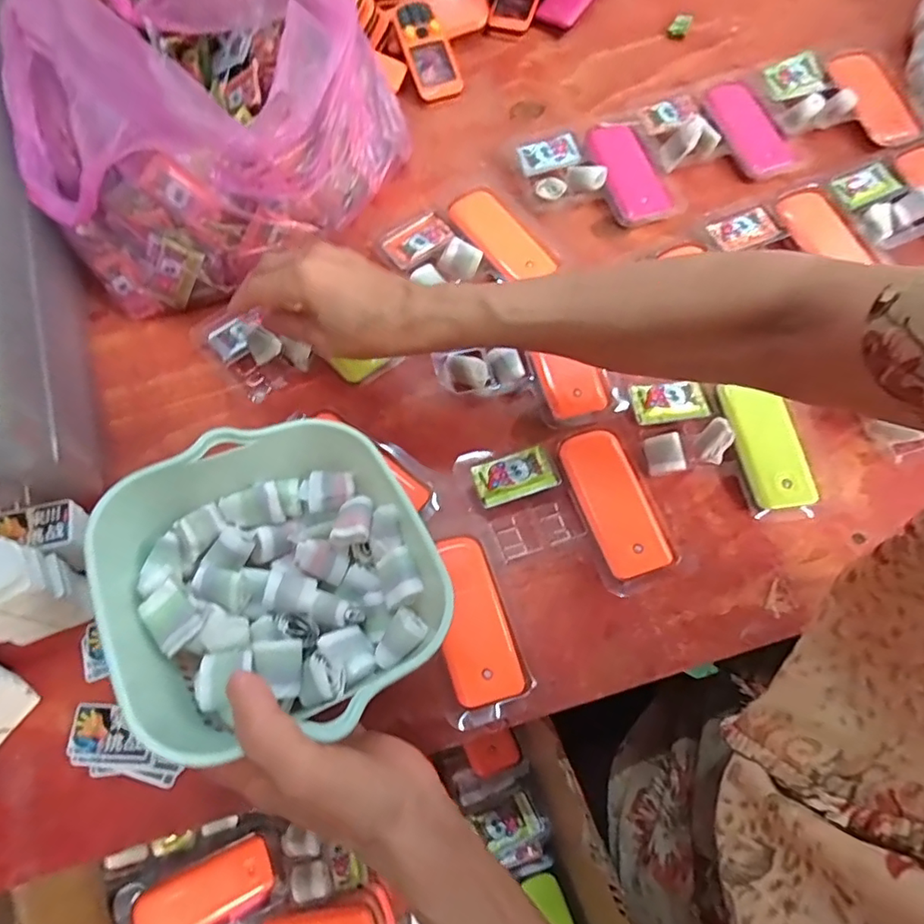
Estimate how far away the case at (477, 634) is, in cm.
35.7
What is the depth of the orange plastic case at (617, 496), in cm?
38.1
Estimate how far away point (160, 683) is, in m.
0.257
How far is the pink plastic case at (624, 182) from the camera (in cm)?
48.5
